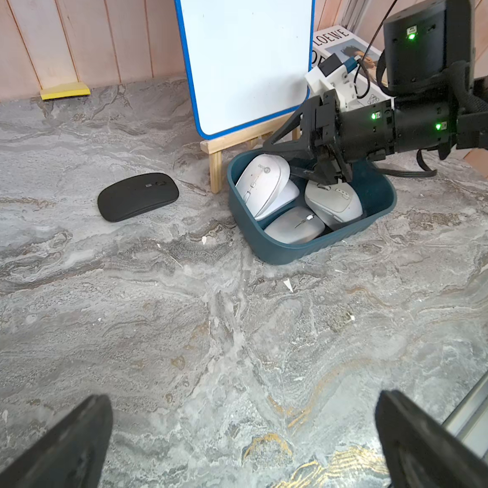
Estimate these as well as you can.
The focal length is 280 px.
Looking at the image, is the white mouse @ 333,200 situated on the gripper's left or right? right
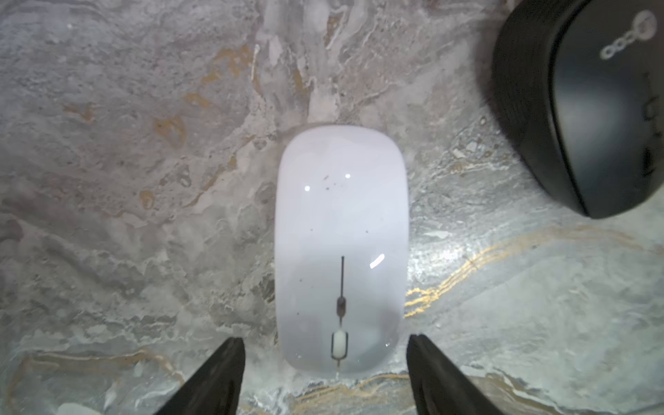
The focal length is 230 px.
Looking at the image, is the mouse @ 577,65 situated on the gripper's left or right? right
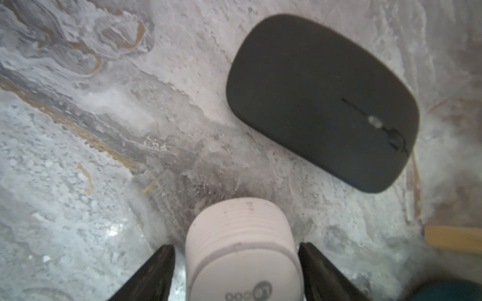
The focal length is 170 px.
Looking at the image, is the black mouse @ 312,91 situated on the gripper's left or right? right
